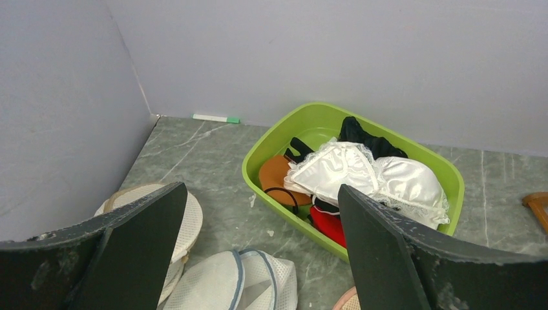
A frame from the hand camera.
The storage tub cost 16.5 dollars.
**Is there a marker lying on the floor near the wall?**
Yes, there is.

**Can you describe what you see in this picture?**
Between two dark gripper fingers, a green tub holding white, black, red and brown fabric items sits on a grey floor by a pale wall, with more whitish fabric items lying nearby and a marker by the wall.

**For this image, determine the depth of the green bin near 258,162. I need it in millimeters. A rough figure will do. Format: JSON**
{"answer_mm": 548}

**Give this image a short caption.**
Green tub of fabric items on a grey floor

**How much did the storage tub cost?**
16.5 dollars

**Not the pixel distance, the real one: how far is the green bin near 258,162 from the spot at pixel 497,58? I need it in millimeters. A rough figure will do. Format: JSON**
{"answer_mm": 469}

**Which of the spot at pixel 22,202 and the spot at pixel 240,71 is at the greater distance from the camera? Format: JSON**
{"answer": "spot at pixel 240,71"}

